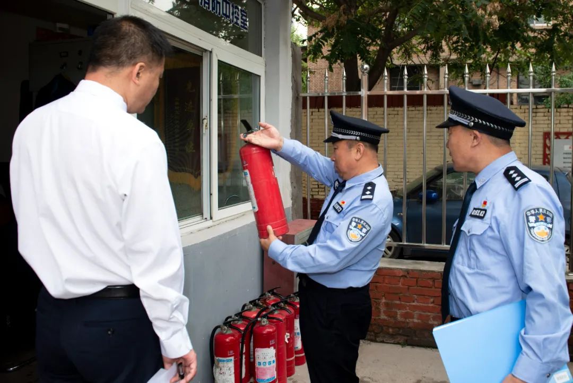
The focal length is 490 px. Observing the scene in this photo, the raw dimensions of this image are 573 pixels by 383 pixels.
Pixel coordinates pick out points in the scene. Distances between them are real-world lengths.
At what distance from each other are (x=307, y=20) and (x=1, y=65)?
4.92m

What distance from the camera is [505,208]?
1.72 m

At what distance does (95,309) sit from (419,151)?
927cm

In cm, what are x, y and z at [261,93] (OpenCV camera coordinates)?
(-22, -86, 427)

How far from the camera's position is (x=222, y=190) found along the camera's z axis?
12.2 feet

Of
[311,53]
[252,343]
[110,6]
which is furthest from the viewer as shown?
[311,53]

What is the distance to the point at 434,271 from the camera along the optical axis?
407 cm

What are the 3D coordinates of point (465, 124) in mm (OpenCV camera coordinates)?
(694, -262, 1893)

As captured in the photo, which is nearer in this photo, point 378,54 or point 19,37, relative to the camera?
point 19,37

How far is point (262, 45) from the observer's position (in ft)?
14.1

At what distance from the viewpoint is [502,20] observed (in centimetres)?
525

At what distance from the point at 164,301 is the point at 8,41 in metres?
3.96

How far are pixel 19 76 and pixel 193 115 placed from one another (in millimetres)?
2095

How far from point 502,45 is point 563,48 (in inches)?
28.0

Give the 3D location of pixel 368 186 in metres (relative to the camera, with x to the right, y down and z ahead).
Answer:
(0.41, -0.03, 2.42)

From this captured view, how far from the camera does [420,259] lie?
6.60 metres

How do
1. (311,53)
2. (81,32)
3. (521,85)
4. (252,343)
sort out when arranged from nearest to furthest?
(252,343)
(81,32)
(311,53)
(521,85)

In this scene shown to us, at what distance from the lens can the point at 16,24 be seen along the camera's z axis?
4324 millimetres

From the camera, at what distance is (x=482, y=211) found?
5.87 feet

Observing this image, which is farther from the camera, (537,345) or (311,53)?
(311,53)

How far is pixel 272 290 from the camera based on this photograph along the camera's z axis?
156 inches

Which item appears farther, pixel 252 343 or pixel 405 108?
pixel 405 108

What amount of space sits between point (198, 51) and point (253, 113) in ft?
3.13
